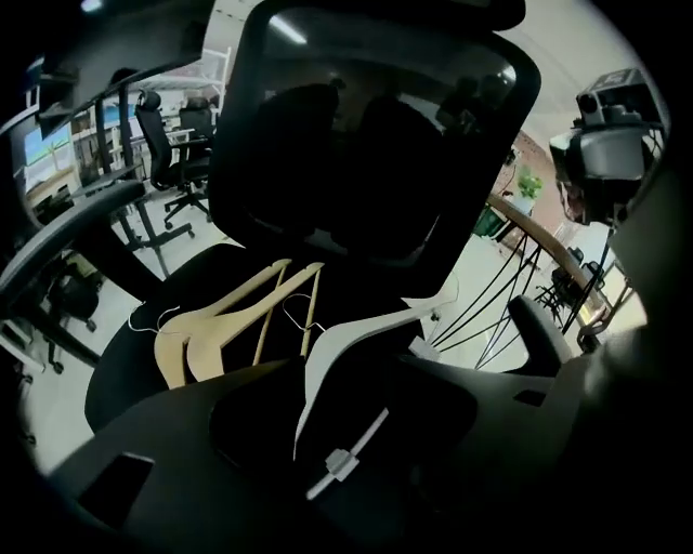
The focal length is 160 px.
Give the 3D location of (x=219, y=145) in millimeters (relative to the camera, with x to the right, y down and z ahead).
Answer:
(-210, -216, 193)

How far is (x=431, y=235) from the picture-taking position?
0.27 m

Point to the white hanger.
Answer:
[336, 342]

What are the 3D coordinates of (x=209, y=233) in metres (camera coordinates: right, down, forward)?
(-1.035, -0.313, 1.037)

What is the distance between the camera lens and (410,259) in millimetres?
296

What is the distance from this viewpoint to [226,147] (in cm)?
19.7

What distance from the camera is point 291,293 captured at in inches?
11.36

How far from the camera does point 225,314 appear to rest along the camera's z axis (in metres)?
0.20

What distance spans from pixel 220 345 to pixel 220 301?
0.08m

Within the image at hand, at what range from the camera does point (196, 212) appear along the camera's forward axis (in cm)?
115.7

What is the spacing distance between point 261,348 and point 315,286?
0.15 meters

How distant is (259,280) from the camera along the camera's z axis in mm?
285

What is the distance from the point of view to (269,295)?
263 mm

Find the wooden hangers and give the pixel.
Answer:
(233, 319)

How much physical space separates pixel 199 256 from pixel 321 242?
0.25m
